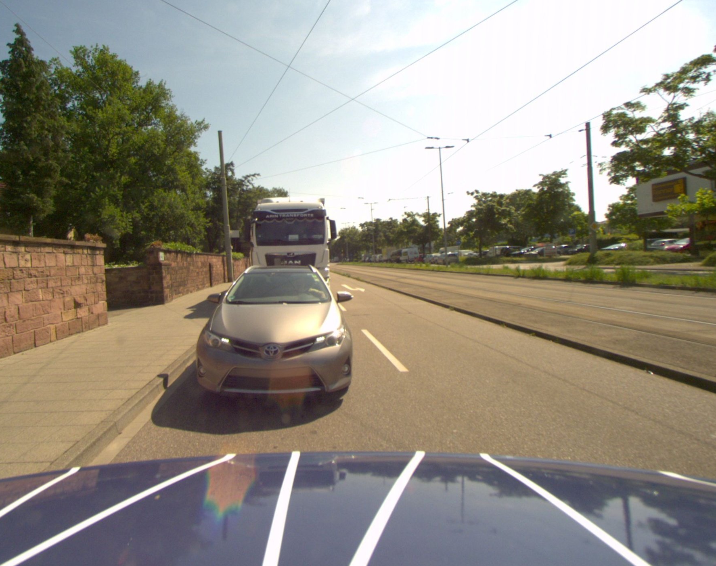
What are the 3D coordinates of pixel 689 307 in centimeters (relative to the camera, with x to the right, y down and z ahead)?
(790, 55, 1057)

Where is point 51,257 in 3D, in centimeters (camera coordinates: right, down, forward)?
(-588, -47, 613)

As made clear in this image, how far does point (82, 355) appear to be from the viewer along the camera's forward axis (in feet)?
18.6

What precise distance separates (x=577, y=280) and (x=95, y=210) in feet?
89.7

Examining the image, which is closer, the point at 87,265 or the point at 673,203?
the point at 87,265

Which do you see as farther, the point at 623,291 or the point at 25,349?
the point at 623,291

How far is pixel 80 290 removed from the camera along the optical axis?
23.1 feet

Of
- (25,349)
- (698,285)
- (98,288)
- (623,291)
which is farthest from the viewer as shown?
(623,291)

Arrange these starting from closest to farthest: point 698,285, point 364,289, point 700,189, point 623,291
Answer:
point 698,285 < point 623,291 < point 364,289 < point 700,189

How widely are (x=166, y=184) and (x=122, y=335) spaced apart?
32.1 meters

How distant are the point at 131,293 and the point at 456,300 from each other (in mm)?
11717

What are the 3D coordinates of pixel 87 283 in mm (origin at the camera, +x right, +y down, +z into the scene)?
(-6063, 27, 7294)

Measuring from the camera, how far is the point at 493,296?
560 inches

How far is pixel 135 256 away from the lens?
107ft

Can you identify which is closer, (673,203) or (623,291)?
(623,291)

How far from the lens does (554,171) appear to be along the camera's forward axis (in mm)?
45016

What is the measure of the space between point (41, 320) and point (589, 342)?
31.8 feet

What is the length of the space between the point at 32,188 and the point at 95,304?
9.40m

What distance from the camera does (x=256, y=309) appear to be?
18.6ft

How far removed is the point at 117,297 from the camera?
40.3 feet

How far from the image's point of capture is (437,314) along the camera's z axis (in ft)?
36.2

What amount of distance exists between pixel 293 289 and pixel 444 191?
2789 centimetres

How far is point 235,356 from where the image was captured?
3417 mm
